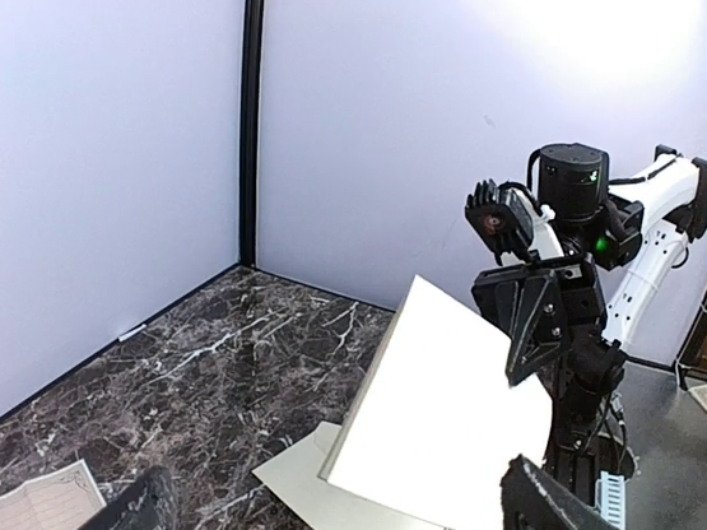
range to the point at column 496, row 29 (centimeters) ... 65.6
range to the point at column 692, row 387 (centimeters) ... 66.7
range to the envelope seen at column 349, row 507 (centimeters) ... 46.2
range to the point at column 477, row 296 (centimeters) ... 34.5
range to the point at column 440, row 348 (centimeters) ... 25.1
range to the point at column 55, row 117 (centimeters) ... 49.6
